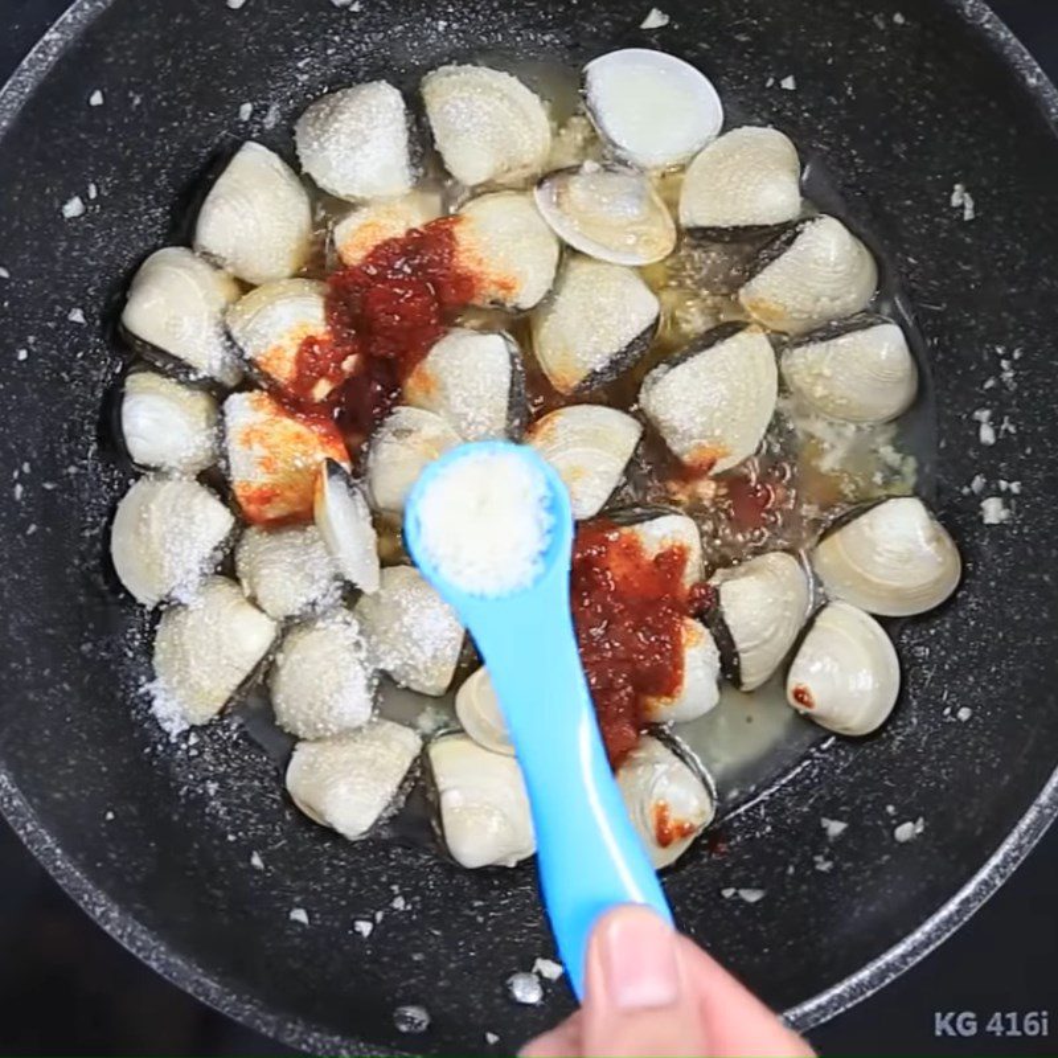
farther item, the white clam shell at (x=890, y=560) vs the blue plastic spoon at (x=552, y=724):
white clam shell
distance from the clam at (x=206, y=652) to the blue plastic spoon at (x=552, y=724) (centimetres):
12
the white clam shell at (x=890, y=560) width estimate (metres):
0.04
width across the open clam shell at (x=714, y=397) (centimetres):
4
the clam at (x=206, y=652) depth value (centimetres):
54
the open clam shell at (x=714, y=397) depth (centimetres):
54
